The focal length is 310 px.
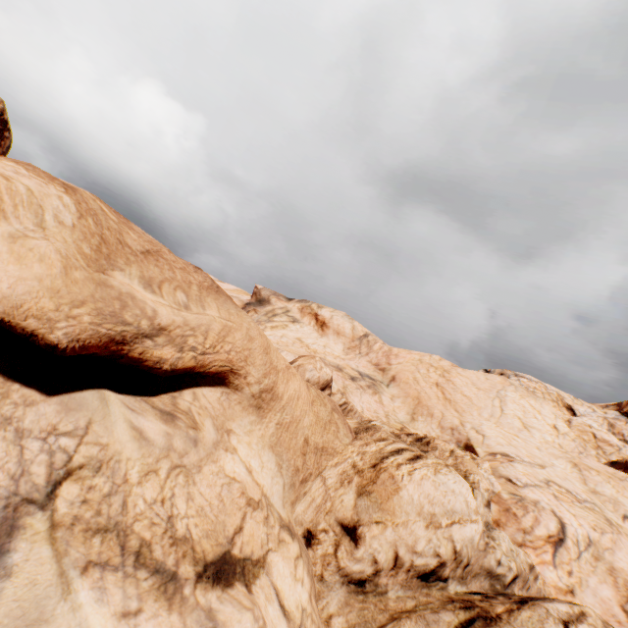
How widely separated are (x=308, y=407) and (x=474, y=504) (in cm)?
544

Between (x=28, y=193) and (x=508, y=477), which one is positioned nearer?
(x=28, y=193)

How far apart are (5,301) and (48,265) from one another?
824mm

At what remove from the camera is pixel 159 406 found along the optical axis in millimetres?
6852

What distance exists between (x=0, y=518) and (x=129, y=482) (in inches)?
64.9

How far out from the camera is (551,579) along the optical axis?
12.8m

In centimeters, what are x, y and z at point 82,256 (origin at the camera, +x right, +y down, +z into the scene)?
(-448, -111, 609)

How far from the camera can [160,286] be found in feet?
24.2

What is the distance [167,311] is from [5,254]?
2638 millimetres

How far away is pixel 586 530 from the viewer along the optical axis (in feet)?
43.9

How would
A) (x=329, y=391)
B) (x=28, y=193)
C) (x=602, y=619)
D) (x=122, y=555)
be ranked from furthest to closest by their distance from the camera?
(x=329, y=391), (x=602, y=619), (x=28, y=193), (x=122, y=555)

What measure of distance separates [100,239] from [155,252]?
1375 millimetres

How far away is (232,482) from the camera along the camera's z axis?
6.91 metres

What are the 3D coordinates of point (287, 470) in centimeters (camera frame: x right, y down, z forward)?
(-75, 437, 877)

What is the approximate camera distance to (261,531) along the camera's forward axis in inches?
278

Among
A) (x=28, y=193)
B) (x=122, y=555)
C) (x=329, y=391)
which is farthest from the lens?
(x=329, y=391)

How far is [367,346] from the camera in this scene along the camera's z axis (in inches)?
1249

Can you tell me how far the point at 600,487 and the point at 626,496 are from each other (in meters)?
1.00

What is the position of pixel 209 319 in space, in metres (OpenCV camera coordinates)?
(-2.52, 0.13, 7.58)

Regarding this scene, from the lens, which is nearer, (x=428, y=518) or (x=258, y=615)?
(x=258, y=615)

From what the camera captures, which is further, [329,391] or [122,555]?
[329,391]

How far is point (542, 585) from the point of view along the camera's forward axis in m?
9.76

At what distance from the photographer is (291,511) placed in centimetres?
927
